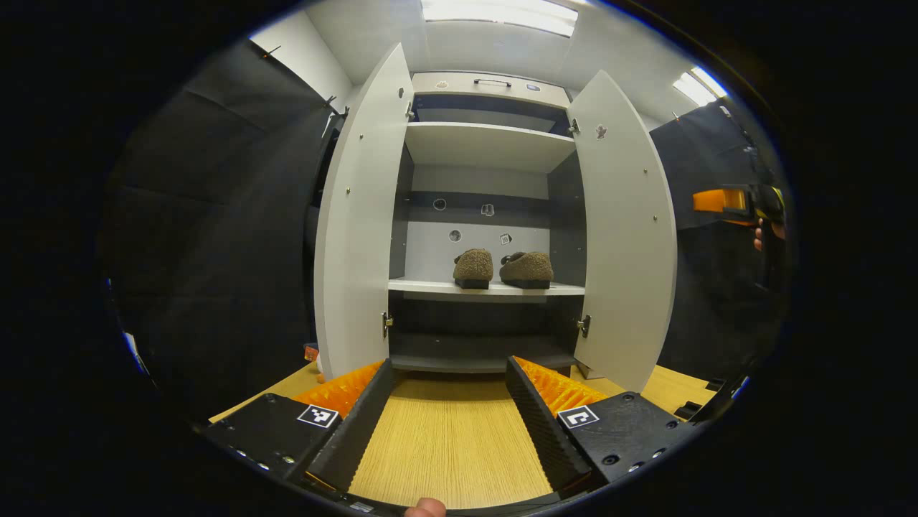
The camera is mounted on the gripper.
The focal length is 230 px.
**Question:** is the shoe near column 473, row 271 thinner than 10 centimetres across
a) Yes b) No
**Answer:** a) Yes

